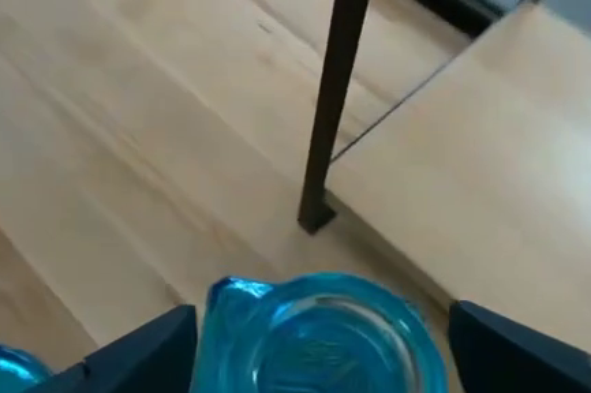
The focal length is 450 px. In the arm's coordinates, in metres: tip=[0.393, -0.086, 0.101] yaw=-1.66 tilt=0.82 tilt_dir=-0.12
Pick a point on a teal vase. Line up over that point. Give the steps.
Teal vase: pixel (318, 375)
Spot straight below the gripper: (325, 321)
Error right in the image ~ -0.003 m
Error up in the image ~ -0.014 m
Image right, in the arm's axes = (cos(yaw), sin(yaw)) = (cos(-1.66), sin(-1.66)) = (-0.089, -0.996)
Image up, in the arm's axes = (-sin(yaw), cos(yaw)) = (0.996, -0.089)
Move = error right * image right + error up * image up = -0.003 * (-0.089, -0.996) + (-0.014) * (0.996, -0.089) = (-0.014, 0.004) m
New position = tip + move = (0.393, -0.086) + (-0.014, 0.004) = (0.379, -0.082) m
Distance to move = sqrt((-0.014)**2 + 0.004**2) = 0.015 m
Lined up to begin with (within 0.02 m)? 0.015 < 0.02, so yes
